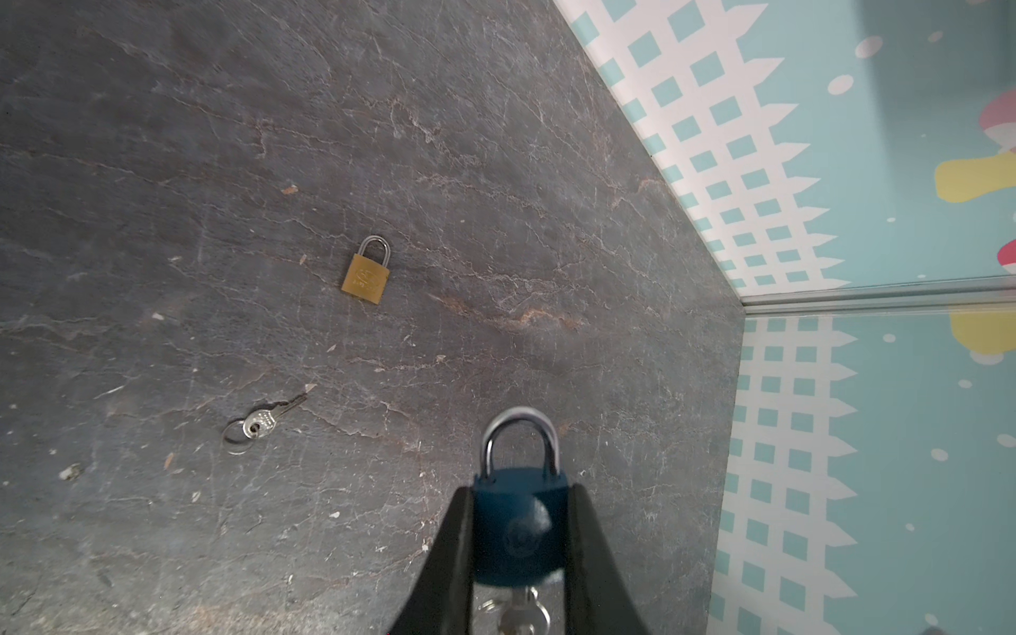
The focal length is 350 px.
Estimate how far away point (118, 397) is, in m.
0.165
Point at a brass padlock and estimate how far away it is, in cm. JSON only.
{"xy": [368, 274], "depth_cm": 23.2}
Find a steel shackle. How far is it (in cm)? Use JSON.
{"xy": [372, 236], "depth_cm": 24.1}
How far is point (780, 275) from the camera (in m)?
0.664
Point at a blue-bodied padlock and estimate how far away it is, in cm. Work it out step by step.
Position in the image: (520, 497)
Edge pixels: (474, 496), (567, 496)
Size in pixels = 567 - 474 = 93 px
Physical size ≈ 2.2 cm
Distance = focal length · physical size / size in pixels = 350 · 2.2 / 93 = 8.3 cm
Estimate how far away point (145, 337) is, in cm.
17.2
